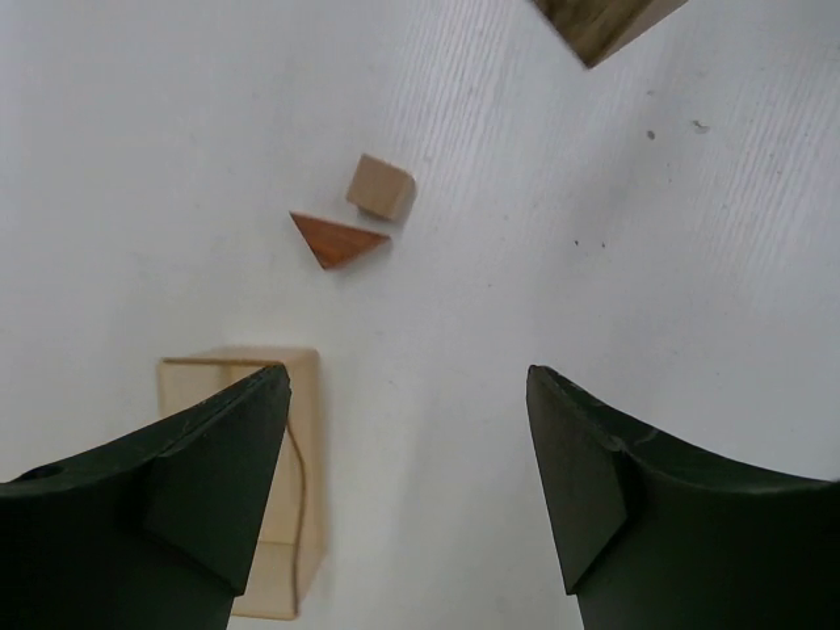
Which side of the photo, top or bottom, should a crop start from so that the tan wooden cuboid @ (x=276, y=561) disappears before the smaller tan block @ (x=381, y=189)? bottom
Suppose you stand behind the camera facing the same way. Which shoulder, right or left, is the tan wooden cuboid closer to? left
